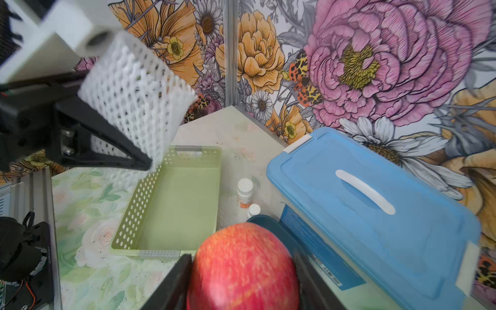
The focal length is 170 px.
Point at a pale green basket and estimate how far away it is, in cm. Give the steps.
Pixel: (169, 216)
Edges: (131, 198), (217, 206)
Size in the image = √((217 - 131)² + (206 - 198)²) = 86 px
True size ≈ 21.7 cm
Depth = focal length × true size / size in the image = 170 × 21.7 / 86 = 42.9 cm
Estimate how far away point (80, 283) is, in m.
0.371
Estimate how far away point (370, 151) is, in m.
0.402
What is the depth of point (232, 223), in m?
0.470
